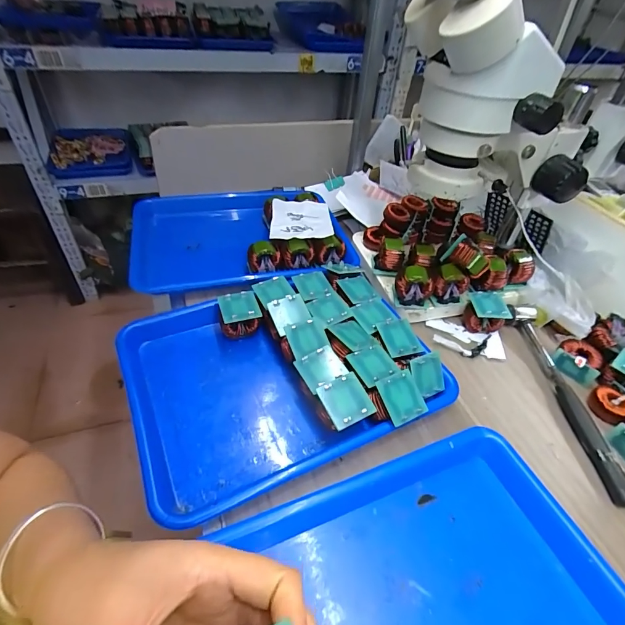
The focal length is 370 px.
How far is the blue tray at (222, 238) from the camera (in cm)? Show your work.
Opposite edges: (135, 205), (293, 196)
Real size ≈ 26.2 cm
Size in the image = sqrt((293 - 135)^2 + (205 - 196)^2) = 158 px
Distance from the camera = focal length * real size / size in the image = 370 * 26.2 / 158 = 61.4 cm
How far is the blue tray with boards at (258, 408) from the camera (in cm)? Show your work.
Opposite edges: (167, 528), (389, 420)
Real size ≈ 27.9 cm
Size in the image = sqrt((389 - 167)^2 + (528 - 420)^2) = 247 px
Distance from the camera = focal length * real size / size in the image = 370 * 27.9 / 247 = 41.8 cm
